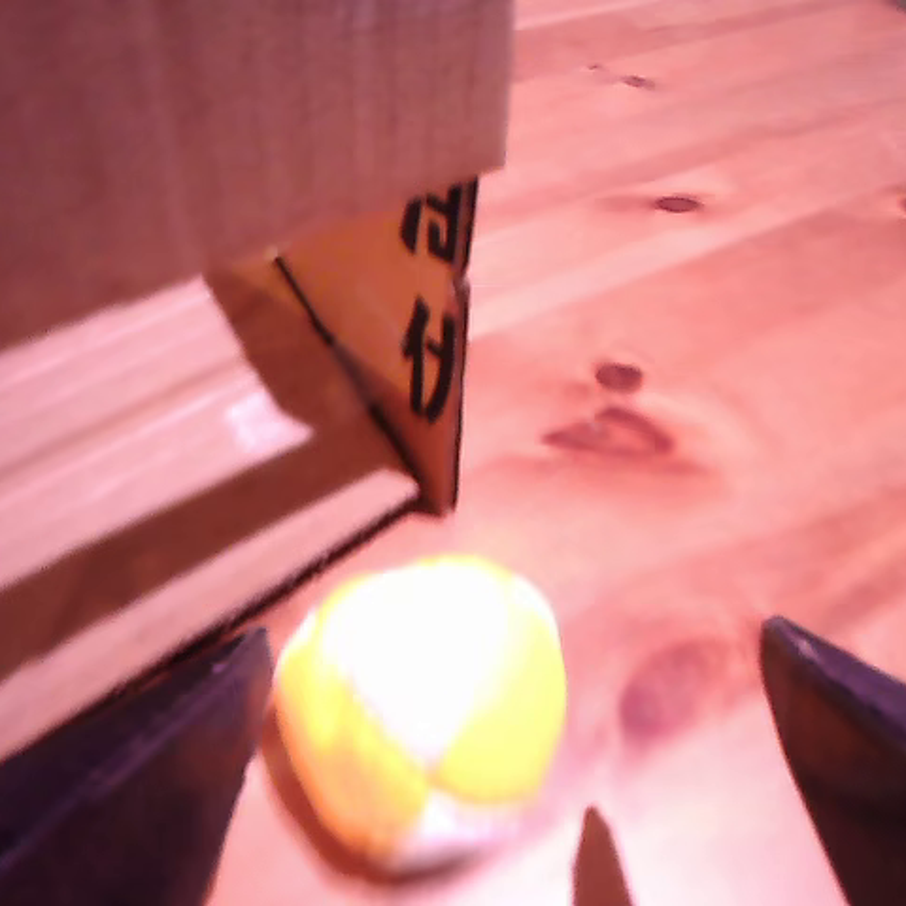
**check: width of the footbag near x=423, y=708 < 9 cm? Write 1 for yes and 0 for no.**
1

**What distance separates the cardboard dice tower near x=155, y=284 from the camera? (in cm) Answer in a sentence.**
The z-distance from the camera to the cardboard dice tower near x=155, y=284 is 12.6 cm.

